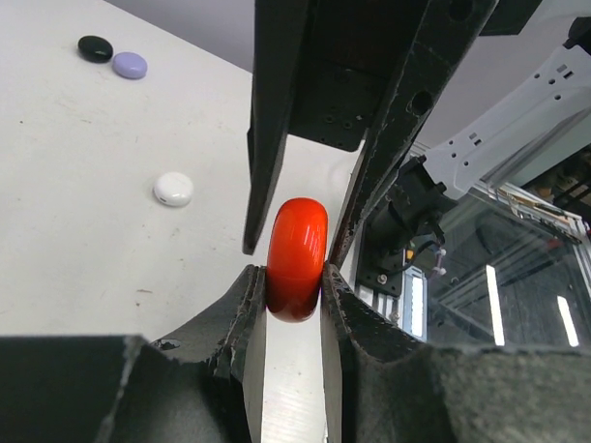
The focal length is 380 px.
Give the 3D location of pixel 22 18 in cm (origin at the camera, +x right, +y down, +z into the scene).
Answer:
(-41.9, -31.2, 58.1)

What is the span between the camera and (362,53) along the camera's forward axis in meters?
0.155

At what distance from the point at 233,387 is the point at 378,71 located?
141mm

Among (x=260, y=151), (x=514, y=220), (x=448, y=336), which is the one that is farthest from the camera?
(x=514, y=220)

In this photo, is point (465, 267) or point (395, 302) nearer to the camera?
point (395, 302)

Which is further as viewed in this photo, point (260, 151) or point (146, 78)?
point (146, 78)

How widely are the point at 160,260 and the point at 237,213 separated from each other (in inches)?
4.95

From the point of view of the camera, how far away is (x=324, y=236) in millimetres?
137

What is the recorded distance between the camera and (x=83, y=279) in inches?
15.39

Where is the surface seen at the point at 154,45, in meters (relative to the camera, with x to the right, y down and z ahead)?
(-0.247, -0.307, 0.662)

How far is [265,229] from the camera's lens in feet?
1.701

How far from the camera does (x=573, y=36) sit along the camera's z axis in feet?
1.267

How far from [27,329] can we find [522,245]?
0.808 meters

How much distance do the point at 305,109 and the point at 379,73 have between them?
40 mm

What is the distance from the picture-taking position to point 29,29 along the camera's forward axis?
1.878ft

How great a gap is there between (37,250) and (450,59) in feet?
1.388

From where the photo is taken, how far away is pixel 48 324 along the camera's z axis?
13.98 inches

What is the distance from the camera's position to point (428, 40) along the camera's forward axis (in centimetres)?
13.0

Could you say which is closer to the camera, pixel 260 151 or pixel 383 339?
pixel 383 339

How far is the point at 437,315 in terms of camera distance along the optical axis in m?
0.547

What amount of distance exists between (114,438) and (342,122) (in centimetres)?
17.6

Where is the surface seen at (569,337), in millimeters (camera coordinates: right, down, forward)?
(460, 194, 629)

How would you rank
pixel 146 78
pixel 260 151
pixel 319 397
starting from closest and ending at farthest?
pixel 260 151 → pixel 319 397 → pixel 146 78
